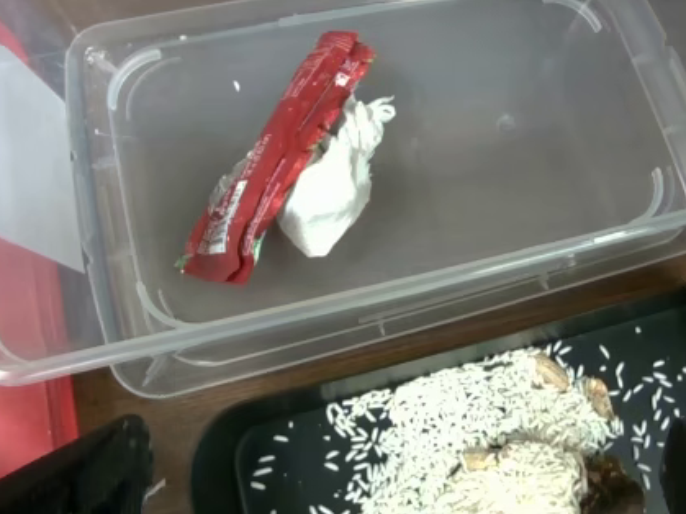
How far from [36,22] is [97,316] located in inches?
5.04

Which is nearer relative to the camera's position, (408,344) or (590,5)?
(408,344)

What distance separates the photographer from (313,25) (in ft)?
0.942

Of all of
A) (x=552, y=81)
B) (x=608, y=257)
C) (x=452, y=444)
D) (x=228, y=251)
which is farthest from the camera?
(x=552, y=81)

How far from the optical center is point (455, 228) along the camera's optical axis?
0.855 feet

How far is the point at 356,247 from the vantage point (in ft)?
0.845

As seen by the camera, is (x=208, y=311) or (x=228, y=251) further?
(x=208, y=311)

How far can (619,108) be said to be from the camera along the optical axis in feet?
0.908

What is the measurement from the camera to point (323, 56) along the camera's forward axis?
24.6 cm

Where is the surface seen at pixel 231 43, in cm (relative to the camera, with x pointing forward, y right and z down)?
(28.3, -5.7, -11.2)

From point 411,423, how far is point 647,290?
13.7 centimetres

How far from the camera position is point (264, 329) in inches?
6.11

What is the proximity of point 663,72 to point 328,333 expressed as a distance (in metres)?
0.232

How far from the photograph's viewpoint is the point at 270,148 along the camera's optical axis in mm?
229

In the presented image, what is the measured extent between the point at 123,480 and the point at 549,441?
0.648 ft

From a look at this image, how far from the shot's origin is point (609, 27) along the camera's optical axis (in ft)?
0.948

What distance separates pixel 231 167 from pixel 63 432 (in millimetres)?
134

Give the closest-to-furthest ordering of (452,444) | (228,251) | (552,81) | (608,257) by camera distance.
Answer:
(228,251) → (452,444) → (608,257) → (552,81)

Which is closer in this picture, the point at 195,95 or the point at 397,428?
the point at 397,428

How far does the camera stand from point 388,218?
26.2 cm

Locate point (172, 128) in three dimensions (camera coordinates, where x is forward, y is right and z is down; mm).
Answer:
(270, -82, -63)

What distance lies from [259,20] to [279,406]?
0.198 meters

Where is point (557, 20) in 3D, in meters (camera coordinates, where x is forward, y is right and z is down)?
(0.290, 0.124, -0.137)
